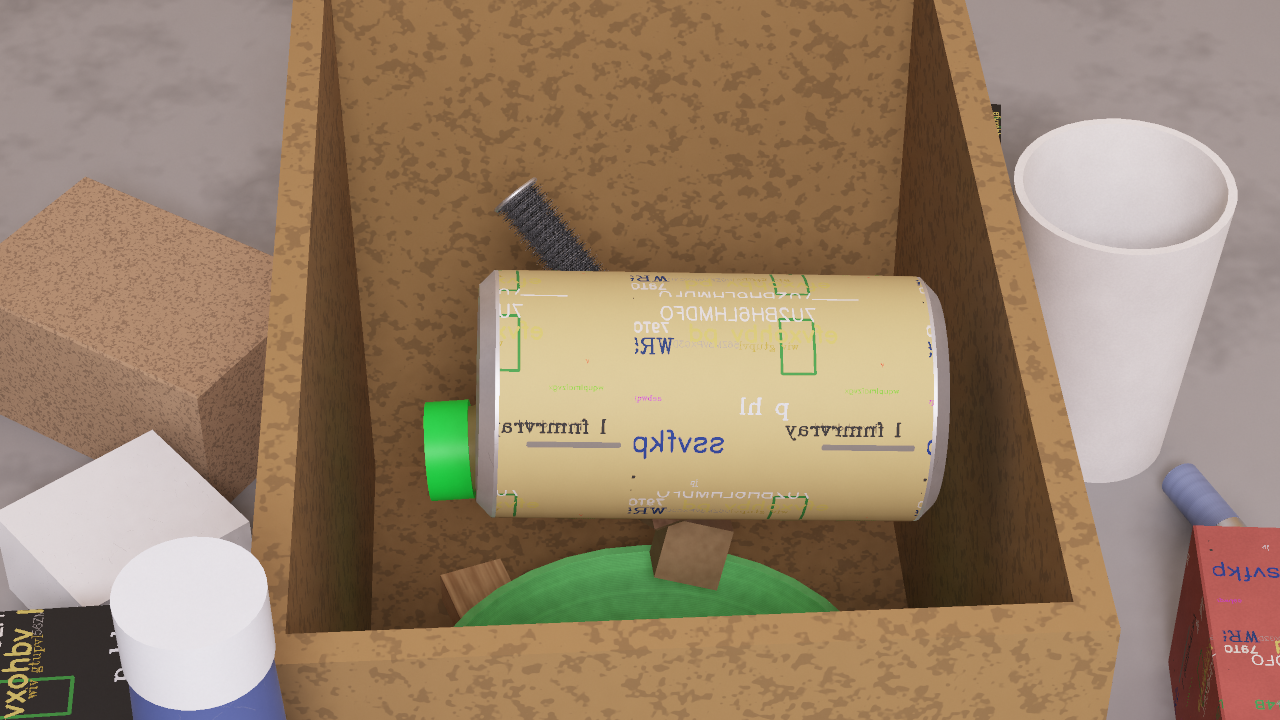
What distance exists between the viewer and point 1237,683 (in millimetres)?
821

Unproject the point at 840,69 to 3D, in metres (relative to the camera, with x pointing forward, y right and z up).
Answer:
(0.877, 0.064, 0.093)

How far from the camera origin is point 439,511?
3.169 feet

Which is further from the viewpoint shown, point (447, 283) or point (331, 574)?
point (447, 283)

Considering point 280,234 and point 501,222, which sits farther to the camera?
point 501,222

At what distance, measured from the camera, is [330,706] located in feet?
2.072

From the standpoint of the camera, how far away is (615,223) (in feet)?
2.999

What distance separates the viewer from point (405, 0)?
851 millimetres

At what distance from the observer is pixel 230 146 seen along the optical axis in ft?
3.708

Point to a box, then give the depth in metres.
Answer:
[135,332], 0.955 metres

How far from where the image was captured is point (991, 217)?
0.741 meters

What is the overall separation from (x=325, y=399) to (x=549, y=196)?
16.2 centimetres

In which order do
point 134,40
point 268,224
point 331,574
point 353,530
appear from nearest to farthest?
1. point 331,574
2. point 353,530
3. point 268,224
4. point 134,40

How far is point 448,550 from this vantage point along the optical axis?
37.47 inches

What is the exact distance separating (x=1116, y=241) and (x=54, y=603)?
1.276 ft

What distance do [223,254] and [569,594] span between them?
19.4 cm

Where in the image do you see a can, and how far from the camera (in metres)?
[710, 396], 0.705 metres

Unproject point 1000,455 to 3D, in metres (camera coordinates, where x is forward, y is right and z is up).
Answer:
(0.729, 0.096, -0.025)
